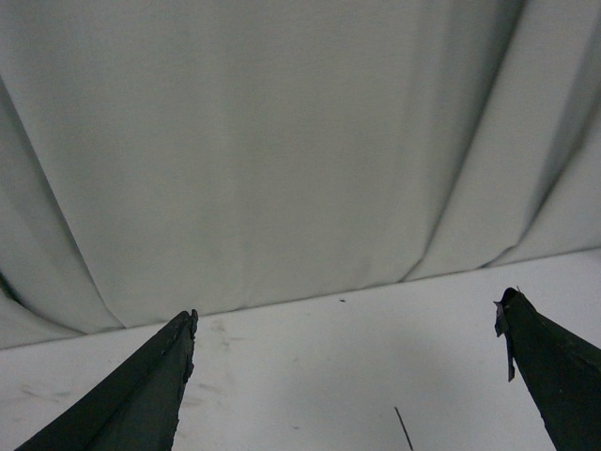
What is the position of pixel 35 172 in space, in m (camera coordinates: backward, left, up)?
(-0.260, 0.187, 0.041)

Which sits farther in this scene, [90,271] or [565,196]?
[565,196]

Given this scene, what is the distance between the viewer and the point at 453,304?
446 millimetres

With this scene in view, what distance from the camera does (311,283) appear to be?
422mm

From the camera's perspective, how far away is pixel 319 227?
35.6 cm

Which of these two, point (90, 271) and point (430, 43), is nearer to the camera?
point (430, 43)

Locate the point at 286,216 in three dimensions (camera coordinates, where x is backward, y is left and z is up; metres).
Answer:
(-0.338, 0.013, 0.012)

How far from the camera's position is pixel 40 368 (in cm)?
38.9

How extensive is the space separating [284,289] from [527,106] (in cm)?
29.0

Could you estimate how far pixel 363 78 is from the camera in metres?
0.265

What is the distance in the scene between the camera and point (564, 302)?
44.6 cm

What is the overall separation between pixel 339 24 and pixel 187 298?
29.7 cm

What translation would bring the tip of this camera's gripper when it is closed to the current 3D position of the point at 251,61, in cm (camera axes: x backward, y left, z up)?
(-14.2, 4.0, 13.2)

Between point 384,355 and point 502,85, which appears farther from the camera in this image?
point 384,355

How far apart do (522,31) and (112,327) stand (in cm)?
46.7

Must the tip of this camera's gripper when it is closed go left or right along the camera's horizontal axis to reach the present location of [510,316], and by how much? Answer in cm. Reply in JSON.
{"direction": "right", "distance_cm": 4.7}

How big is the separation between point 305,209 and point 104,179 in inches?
6.37

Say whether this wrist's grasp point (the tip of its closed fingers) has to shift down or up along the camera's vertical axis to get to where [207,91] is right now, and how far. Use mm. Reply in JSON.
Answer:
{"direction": "up", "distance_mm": 115}

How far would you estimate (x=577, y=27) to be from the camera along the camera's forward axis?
26.6cm

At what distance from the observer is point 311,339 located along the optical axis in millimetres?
411

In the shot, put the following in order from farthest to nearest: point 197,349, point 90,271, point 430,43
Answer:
point 197,349
point 90,271
point 430,43

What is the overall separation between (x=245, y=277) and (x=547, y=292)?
0.370 m

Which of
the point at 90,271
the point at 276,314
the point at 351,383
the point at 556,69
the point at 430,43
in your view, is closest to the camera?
the point at 430,43

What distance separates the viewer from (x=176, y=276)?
0.364 meters

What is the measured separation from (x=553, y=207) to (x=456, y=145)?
0.517ft

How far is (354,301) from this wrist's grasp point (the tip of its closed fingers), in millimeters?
364

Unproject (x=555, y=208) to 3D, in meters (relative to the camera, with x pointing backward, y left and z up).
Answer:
(-0.400, -0.275, 0.024)
